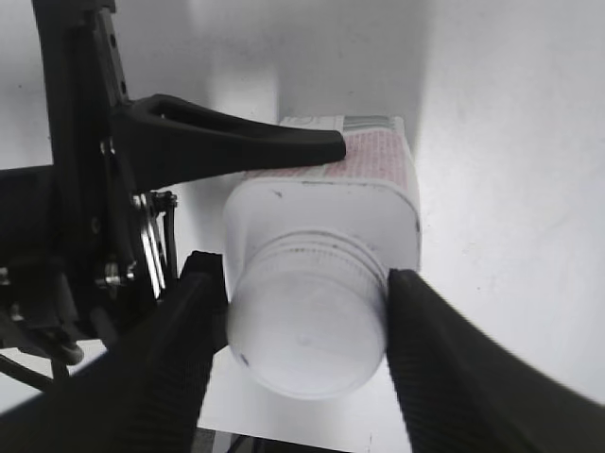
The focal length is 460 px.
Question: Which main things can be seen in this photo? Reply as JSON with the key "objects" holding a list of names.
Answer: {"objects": ["white bottle with a white cap", "black robot gripper", "pale surface"]}

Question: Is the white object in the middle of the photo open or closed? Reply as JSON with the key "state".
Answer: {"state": "closed"}

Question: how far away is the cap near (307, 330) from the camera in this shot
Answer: 3.7 inches

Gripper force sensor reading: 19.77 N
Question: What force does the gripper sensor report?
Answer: 19.77 N

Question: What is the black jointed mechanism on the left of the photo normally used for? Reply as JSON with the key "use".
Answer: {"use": "gripping and holding objects"}

